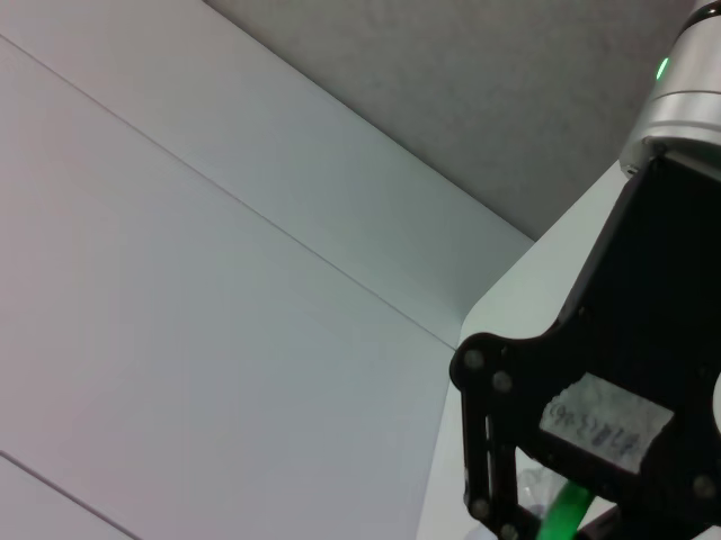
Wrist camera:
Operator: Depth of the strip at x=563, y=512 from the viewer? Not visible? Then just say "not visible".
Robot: 18.4 cm
